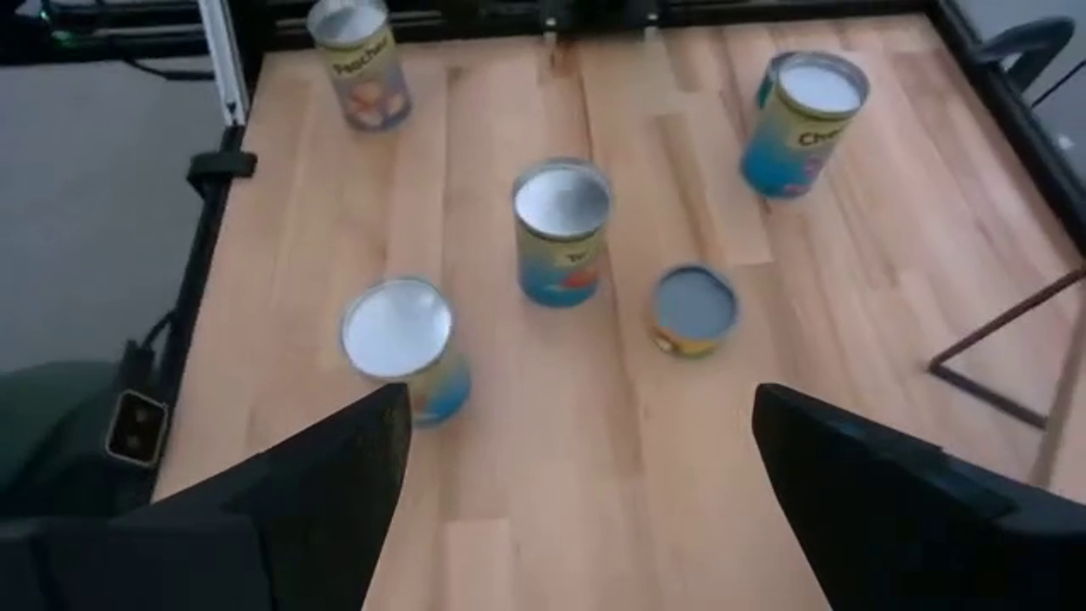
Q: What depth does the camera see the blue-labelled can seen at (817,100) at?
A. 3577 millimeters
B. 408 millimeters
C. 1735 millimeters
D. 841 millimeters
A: B
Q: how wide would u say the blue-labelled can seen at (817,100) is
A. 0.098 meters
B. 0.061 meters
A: B
